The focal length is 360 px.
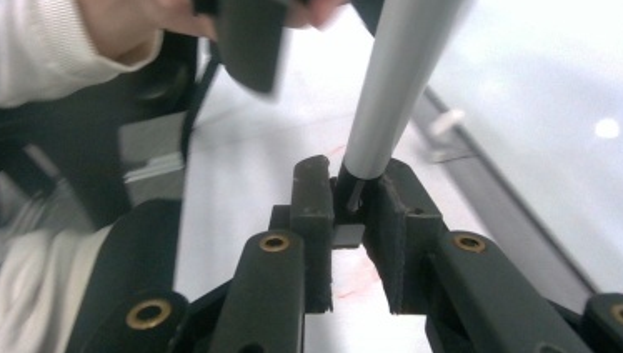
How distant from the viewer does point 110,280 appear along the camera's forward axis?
33.3 cm

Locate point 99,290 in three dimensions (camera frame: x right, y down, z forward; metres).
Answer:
(-0.190, 0.102, 0.328)

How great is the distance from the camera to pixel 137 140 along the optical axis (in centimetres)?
166.6

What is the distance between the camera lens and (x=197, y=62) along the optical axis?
1.393ft

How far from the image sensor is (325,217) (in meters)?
0.079

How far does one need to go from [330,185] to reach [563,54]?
33.5 cm

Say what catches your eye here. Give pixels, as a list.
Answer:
- barrel (397, 74)

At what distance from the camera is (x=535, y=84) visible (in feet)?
0.977

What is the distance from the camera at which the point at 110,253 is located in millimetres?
361

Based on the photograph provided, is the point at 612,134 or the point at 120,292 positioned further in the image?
the point at 120,292

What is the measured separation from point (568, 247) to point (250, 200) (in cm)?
19.7

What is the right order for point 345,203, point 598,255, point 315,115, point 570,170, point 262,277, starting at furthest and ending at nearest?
point 315,115
point 570,170
point 598,255
point 345,203
point 262,277

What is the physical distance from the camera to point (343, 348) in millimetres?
179

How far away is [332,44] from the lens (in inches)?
15.95

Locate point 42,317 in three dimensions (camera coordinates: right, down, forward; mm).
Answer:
(-239, 125, 328)

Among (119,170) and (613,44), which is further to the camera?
(119,170)

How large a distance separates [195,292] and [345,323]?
0.089 meters

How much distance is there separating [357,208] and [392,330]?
0.111 m
